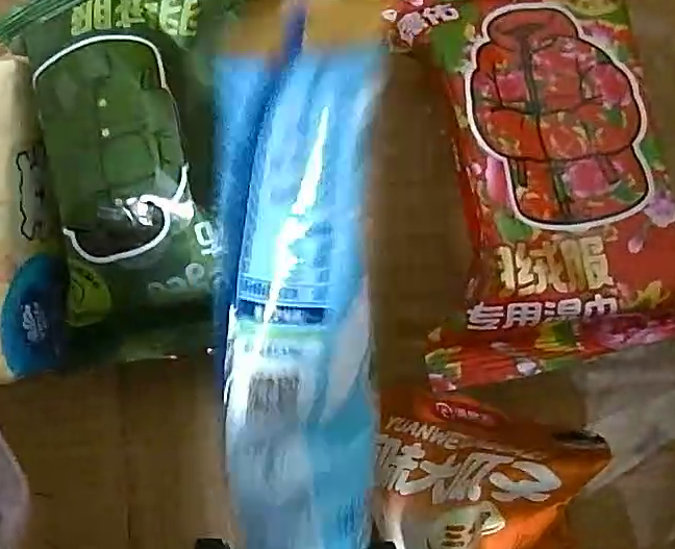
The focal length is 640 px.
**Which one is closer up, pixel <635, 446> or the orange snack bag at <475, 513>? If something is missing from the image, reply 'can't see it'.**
orange snack bag at <475, 513>

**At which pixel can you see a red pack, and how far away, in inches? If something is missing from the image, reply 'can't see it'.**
<558, 147>, 5.7 inches

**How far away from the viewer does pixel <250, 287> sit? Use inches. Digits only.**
4.4

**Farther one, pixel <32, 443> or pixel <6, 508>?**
pixel <32, 443>

